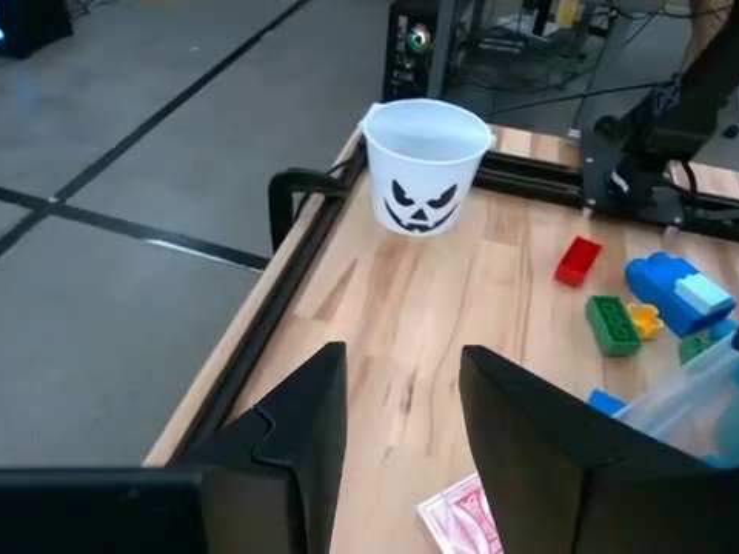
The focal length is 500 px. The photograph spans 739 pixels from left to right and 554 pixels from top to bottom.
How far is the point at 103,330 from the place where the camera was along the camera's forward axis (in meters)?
1.531

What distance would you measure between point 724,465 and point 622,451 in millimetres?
475

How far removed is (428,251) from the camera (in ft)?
1.966

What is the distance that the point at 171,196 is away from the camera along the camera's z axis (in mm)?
2025

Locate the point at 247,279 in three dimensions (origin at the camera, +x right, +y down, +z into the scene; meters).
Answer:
(-0.422, 0.008, 1.718)

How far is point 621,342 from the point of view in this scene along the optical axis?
49.6 centimetres

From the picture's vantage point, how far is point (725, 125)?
8.732 feet

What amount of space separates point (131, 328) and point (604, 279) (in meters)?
1.406

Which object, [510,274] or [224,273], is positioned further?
[224,273]

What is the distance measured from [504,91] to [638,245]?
212.2cm

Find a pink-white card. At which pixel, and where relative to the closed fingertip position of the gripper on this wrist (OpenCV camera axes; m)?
[462,516], offset (0.060, 0.157, 0.257)

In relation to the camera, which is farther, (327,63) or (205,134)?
(327,63)

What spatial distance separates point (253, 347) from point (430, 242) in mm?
257

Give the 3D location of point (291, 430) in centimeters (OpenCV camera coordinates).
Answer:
(-1.0, 2.1, 6.7)

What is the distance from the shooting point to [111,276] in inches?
66.75

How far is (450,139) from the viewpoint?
2.018 feet

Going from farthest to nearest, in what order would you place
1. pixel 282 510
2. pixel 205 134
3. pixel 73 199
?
1. pixel 205 134
2. pixel 73 199
3. pixel 282 510

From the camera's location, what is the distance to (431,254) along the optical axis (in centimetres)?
59.7
